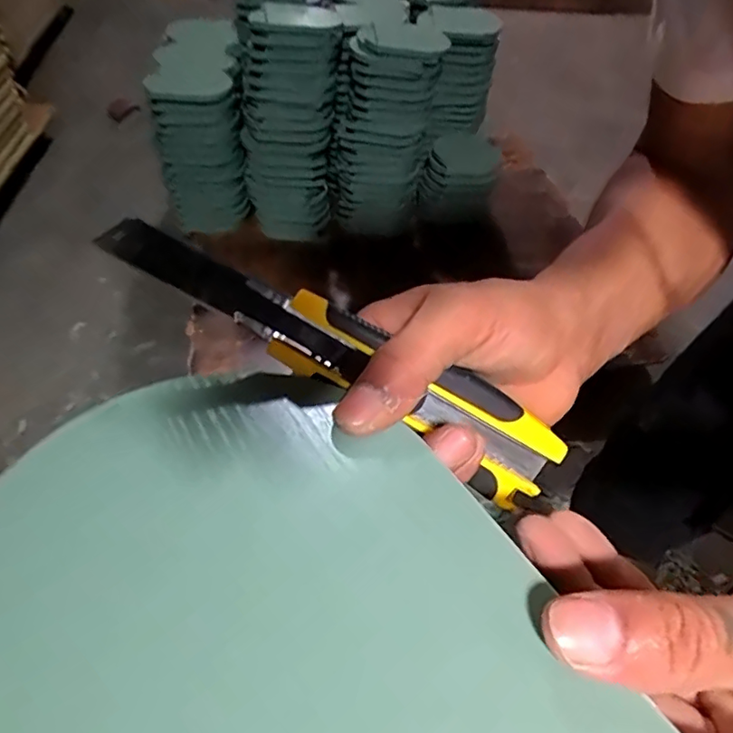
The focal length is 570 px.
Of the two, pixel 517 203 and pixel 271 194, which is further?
pixel 517 203

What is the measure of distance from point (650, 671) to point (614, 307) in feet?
0.60

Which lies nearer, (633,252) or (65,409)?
(633,252)

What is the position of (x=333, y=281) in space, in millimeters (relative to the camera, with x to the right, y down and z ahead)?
(-94, -240, 1607)

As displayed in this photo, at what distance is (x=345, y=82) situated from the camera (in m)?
1.55

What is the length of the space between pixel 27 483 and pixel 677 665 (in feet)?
0.58

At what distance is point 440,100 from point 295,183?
47.6 cm

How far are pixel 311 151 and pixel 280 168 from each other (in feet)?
0.33

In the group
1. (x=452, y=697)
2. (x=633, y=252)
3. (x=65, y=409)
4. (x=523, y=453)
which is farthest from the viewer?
(x=65, y=409)

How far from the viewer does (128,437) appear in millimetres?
185

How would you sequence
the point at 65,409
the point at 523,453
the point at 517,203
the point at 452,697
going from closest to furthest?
the point at 452,697 < the point at 523,453 < the point at 65,409 < the point at 517,203

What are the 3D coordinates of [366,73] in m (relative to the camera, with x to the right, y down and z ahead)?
(-0.001, -0.715, 1.386)

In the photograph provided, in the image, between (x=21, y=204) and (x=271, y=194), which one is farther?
(x=21, y=204)

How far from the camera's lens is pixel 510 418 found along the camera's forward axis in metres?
0.22

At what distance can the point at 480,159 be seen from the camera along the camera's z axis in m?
1.85

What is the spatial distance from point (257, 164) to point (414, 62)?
475 mm

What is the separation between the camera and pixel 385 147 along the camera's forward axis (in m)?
1.51

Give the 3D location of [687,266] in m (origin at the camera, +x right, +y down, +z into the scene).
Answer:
(0.180, -0.056, 0.319)

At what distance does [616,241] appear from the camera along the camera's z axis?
0.31m

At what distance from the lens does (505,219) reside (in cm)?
173.7

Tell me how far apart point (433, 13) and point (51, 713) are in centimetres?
178.9

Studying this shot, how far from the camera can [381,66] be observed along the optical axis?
137.5 cm

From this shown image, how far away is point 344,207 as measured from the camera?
1.64 meters
